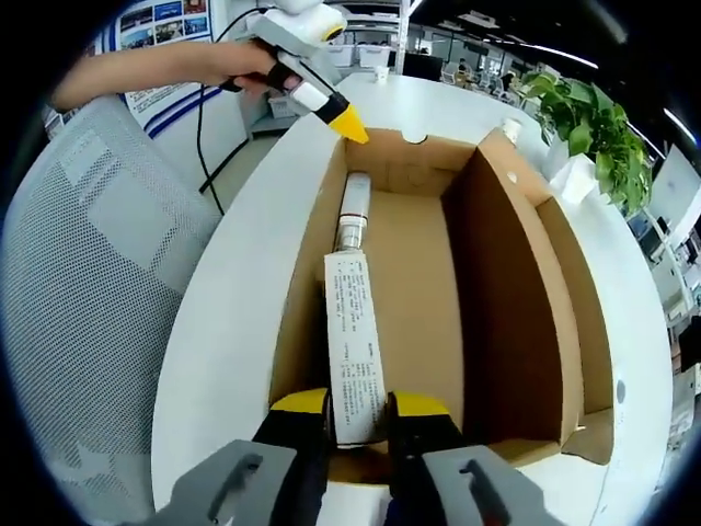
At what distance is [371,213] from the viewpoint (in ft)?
0.847

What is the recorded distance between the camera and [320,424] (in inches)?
3.05

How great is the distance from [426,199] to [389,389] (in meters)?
0.230

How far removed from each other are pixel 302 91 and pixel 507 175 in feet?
0.809

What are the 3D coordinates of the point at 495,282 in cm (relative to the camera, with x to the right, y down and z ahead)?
(11.8, 0.0, 17.5)

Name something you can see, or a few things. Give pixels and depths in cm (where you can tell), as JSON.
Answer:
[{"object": "soft white tube", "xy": [356, 197], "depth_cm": 23.0}, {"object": "grey mesh chair", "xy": [99, 286]}]

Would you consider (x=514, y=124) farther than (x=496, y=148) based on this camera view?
Yes

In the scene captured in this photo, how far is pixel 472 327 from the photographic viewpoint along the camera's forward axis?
0.627ft

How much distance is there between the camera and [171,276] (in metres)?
0.205

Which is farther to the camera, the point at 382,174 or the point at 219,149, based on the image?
the point at 219,149

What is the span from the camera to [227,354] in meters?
0.172

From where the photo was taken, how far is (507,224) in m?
0.163

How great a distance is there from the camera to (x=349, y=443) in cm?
9.0

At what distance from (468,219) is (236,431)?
12.06 inches

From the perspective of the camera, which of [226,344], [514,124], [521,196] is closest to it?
[226,344]

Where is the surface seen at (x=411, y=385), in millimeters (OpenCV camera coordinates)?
(41, 81, 167)

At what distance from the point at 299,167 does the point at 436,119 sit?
417 millimetres

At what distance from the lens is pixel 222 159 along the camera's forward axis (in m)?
1.626
